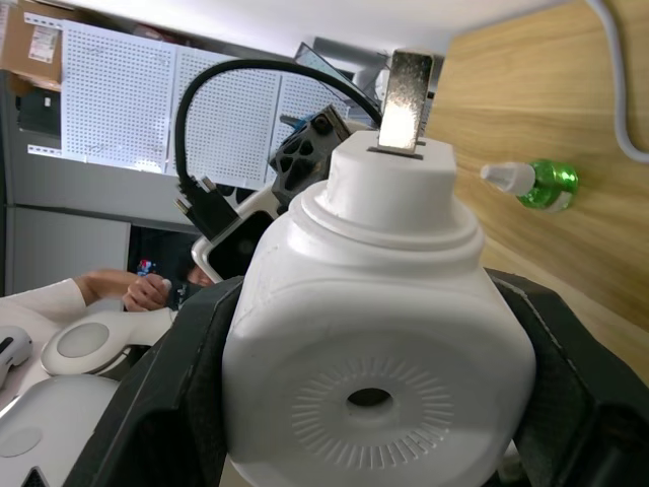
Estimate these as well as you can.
1. Checking: how far is the surface at (x=260, y=326) from my camera right now? Report lengths in inches.
2.5 inches.
2. Checking: how far is the surface at (x=637, y=135) from my camera right now? Report lengths in inches.
11.7 inches.
3. Checking: how far is the surface at (x=296, y=421) from my camera right now? Report lengths in inches.
2.9 inches.
4. Checking: how far is the surface at (x=335, y=248) from my camera right now? Report lengths in inches.
2.6 inches.
5. Checking: how far is the surface at (x=357, y=437) from my camera right now? Report lengths in inches.
3.1 inches.
6. Checking: how far is the surface at (x=203, y=327) from my camera right now? Report lengths in inches.
2.8 inches.
7. Length of the straight line joining the surface at (x=335, y=248) and the surface at (x=287, y=459)? Report lengths in inches.
1.7 inches.
8. How far off is the surface at (x=287, y=459) from whoever took this picture? Report lengths in inches.
3.0 inches.
